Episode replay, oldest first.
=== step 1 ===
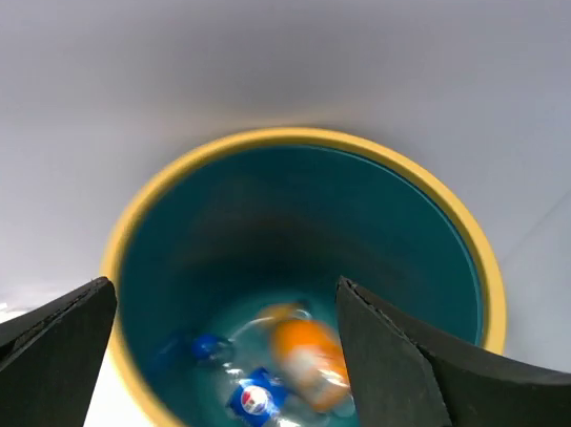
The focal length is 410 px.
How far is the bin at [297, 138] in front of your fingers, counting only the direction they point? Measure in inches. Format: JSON {"answer_in": 6.7}
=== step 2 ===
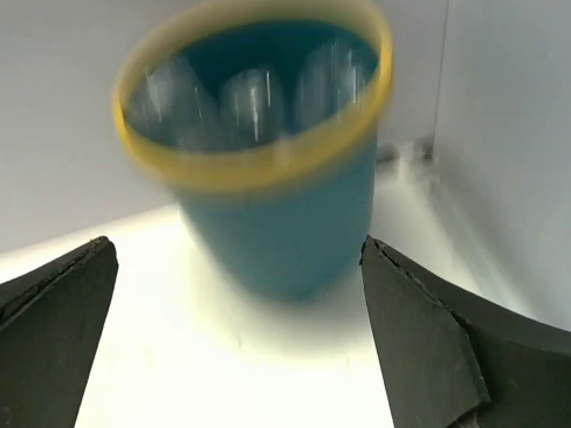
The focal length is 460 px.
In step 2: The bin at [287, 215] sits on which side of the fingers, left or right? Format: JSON {"answer": "right"}
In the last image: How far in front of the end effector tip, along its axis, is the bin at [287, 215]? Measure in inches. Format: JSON {"answer_in": 5.9}
